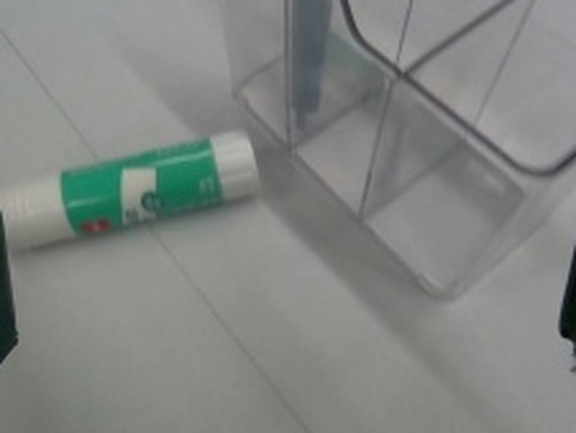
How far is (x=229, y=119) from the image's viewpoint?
0.780 ft

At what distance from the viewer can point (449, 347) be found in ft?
0.636

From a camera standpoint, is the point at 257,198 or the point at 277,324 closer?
the point at 277,324

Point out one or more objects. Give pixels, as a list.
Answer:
- clear organizer (462, 106)

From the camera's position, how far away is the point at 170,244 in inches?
8.27

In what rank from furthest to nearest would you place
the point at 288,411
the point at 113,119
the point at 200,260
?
the point at 113,119 → the point at 200,260 → the point at 288,411

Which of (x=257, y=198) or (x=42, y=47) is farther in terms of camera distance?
(x=42, y=47)

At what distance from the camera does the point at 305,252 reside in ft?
0.686

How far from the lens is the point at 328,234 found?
212 mm

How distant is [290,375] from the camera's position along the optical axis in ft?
0.620

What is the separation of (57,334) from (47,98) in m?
0.111

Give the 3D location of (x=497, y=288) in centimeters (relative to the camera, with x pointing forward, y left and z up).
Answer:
(20.3, -7.3, -2.5)

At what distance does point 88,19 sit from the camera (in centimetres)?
26.5

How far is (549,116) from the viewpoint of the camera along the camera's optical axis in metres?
0.201

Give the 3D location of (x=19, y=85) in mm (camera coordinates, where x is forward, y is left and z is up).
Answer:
(247, 126, 61)

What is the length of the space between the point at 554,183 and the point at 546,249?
0.311 ft

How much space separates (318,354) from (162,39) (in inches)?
6.41

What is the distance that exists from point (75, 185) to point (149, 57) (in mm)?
88
